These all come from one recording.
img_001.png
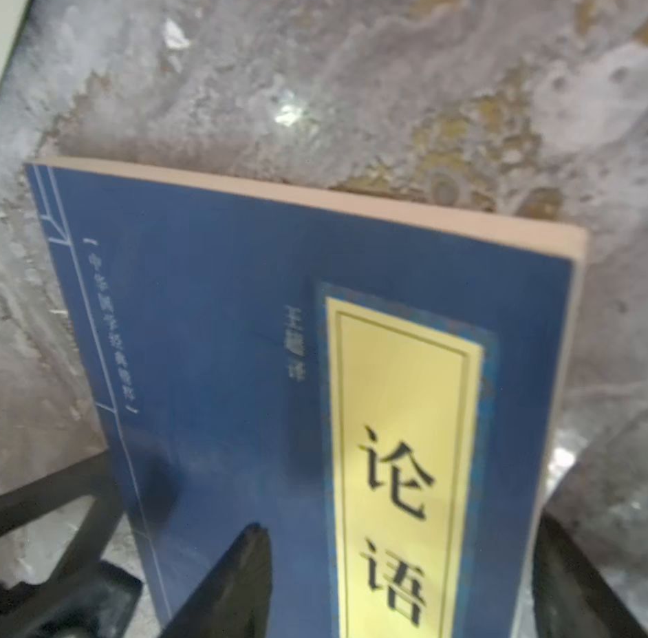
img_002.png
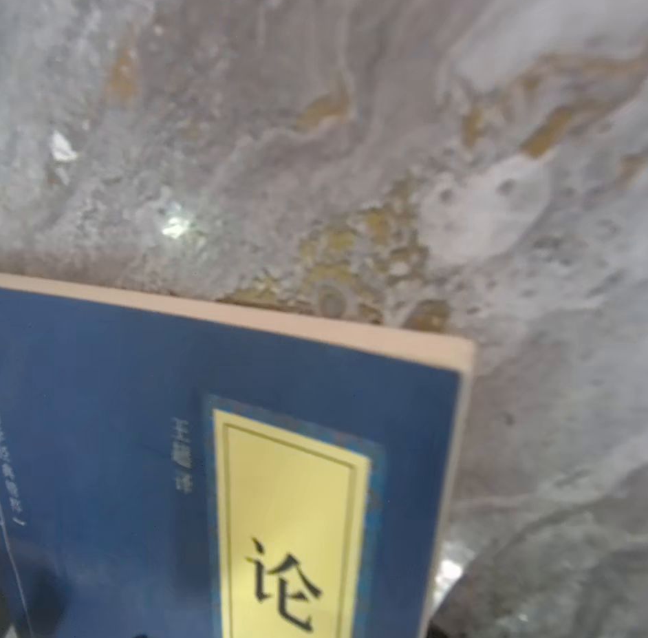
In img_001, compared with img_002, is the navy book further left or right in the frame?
right
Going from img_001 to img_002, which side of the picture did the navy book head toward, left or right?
left
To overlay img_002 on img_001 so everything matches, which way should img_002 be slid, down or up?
up
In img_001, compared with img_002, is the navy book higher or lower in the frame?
higher
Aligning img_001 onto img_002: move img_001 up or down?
down
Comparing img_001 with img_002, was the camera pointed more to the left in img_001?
yes
